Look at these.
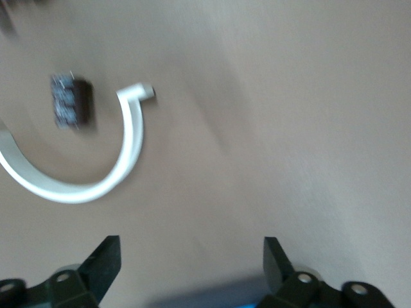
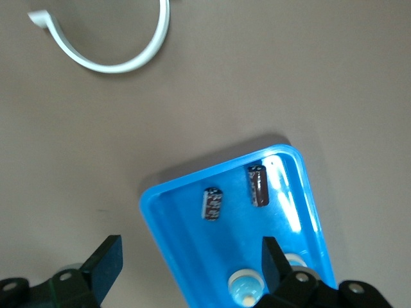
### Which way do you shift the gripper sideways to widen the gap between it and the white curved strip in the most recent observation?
right

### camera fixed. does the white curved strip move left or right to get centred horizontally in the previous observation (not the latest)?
right

